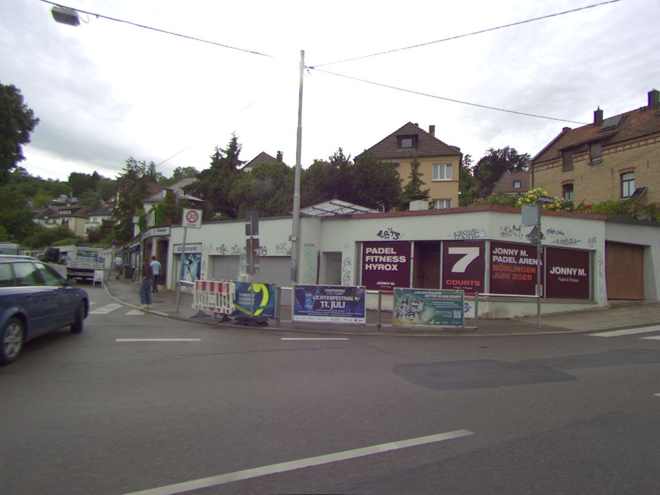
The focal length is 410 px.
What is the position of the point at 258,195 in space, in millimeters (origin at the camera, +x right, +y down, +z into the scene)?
(-4547, -3174, 25511)

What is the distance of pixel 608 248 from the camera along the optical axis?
16975mm

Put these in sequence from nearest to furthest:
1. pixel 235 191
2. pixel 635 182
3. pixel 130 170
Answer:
1. pixel 235 191
2. pixel 635 182
3. pixel 130 170

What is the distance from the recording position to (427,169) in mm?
34754

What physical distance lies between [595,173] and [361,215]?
91.1 feet

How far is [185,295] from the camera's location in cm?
2075

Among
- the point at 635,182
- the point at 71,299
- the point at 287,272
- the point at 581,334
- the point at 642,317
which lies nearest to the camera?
the point at 71,299

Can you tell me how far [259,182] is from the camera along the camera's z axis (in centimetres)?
2583

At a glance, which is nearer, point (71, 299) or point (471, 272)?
point (71, 299)

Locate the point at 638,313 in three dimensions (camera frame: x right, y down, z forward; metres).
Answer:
(10.00, 2.05, 13.57)

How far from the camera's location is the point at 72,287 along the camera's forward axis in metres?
7.63

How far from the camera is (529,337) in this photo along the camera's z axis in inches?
361

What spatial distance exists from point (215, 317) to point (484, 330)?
6914 mm

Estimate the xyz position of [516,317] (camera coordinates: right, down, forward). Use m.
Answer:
(5.75, 2.07, 12.77)

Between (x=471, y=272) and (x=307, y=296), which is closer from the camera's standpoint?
(x=307, y=296)

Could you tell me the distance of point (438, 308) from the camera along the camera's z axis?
10380mm

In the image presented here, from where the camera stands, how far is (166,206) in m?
23.7

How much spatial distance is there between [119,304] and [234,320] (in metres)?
5.34

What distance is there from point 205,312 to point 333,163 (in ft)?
40.6

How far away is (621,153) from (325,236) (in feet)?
93.4

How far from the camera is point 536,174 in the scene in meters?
38.8

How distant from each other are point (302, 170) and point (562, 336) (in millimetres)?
17638

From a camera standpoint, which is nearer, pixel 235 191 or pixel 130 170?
pixel 235 191
